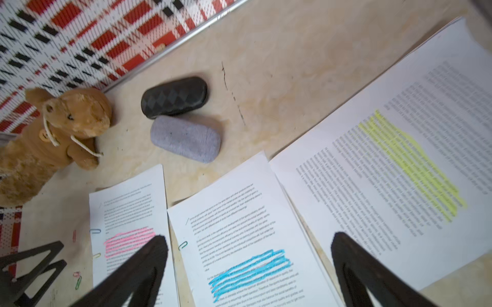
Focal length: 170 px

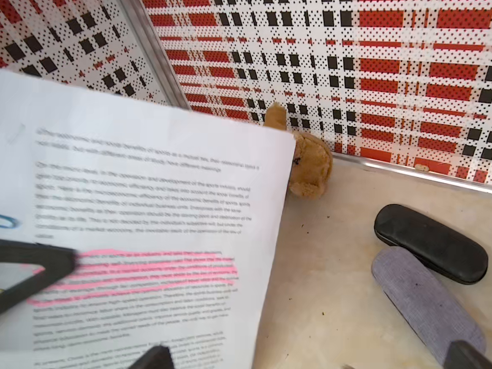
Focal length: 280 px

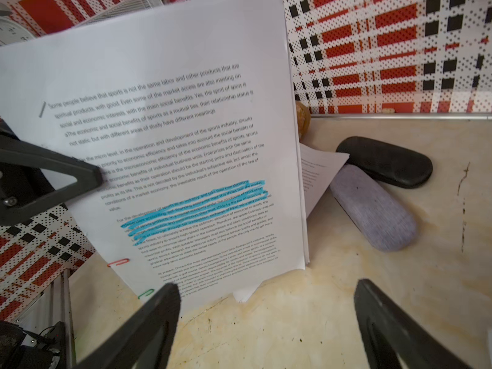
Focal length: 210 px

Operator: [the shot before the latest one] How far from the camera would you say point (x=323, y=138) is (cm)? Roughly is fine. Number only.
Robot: 65
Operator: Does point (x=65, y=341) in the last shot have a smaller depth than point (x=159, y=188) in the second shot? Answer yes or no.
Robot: no
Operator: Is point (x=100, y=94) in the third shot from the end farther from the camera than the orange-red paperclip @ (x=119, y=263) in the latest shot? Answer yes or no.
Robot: yes
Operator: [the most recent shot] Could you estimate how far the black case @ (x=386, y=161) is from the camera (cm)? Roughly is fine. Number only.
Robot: 32
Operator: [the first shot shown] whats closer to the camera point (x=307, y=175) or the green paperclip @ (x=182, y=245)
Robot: point (x=307, y=175)
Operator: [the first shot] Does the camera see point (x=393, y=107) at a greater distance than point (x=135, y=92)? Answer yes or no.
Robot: no
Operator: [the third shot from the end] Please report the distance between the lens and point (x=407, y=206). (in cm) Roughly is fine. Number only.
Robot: 22
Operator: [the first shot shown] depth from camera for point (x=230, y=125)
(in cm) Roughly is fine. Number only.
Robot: 33
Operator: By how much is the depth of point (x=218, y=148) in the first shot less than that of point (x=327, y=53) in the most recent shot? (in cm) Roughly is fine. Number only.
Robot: 17
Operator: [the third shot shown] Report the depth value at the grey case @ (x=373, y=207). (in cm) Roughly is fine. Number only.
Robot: 28
